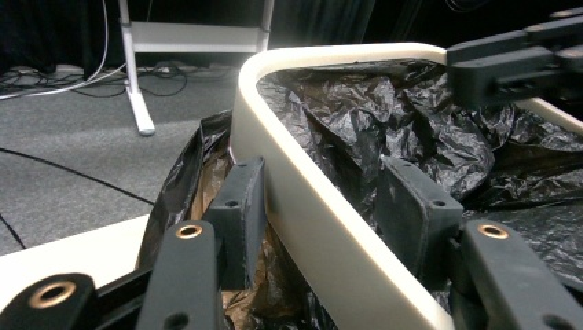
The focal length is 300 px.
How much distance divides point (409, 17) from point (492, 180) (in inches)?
50.21

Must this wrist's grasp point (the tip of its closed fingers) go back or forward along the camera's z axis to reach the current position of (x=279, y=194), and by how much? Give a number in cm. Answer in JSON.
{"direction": "back", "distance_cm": 2.1}

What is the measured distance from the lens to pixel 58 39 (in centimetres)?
154.0

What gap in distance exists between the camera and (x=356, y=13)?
2295mm

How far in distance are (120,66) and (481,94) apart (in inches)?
75.62

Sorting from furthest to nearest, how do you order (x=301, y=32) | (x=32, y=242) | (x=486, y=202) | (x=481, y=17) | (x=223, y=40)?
(x=301, y=32)
(x=223, y=40)
(x=481, y=17)
(x=32, y=242)
(x=486, y=202)

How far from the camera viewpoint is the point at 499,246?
61 mm

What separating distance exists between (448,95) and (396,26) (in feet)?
4.165

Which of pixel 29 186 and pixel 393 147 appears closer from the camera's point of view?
pixel 393 147

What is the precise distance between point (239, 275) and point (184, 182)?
0.056 metres

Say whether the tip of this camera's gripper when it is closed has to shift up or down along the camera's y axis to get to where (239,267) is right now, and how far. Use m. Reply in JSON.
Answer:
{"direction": "down", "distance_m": 0.018}

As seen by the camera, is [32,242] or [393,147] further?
[32,242]

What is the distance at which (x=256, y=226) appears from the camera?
0.278 feet

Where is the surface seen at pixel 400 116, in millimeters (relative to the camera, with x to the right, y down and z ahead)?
(63, -29, 175)

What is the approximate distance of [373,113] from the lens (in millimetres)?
172

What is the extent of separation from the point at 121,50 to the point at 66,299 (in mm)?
1911

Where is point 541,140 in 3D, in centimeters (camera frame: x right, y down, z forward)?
(13.5, -1.3, 16.0)

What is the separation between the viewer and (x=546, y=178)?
155 millimetres

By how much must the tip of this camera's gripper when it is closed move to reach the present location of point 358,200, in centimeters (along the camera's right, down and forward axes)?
(2.6, 1.1, 4.7)

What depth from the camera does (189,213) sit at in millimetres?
99

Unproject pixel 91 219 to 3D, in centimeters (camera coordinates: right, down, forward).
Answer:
(-70.8, 18.9, 104.4)

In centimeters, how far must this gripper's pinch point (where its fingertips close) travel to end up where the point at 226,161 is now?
5.1

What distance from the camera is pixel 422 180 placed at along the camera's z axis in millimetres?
82

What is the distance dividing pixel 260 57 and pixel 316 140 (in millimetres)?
50

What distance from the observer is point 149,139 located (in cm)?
140.6

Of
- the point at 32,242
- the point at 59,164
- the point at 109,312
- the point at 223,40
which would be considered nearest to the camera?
the point at 109,312

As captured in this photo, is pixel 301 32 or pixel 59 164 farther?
pixel 301 32
